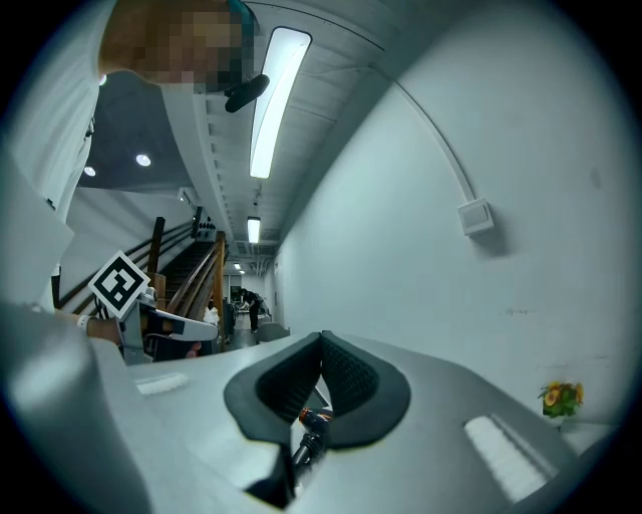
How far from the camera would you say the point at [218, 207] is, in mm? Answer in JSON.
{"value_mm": 1907}
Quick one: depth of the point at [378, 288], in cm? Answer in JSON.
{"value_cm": 68}
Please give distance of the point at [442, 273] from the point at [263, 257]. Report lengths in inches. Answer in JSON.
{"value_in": 148}
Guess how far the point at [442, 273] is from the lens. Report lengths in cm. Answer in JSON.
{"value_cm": 41}
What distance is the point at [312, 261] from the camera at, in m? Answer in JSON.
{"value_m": 1.48}
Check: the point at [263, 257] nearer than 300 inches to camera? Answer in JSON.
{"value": true}
